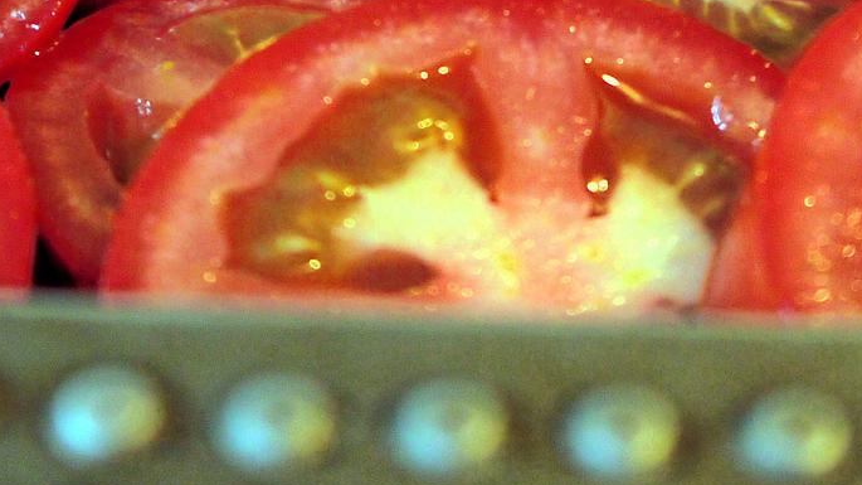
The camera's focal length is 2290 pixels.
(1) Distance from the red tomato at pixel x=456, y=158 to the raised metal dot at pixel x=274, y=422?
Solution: 2.3 inches.
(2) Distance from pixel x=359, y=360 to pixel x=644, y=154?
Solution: 2.4 inches.
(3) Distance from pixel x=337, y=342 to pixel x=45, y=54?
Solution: 3.7 inches.
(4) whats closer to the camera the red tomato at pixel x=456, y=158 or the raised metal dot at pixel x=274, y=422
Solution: The raised metal dot.
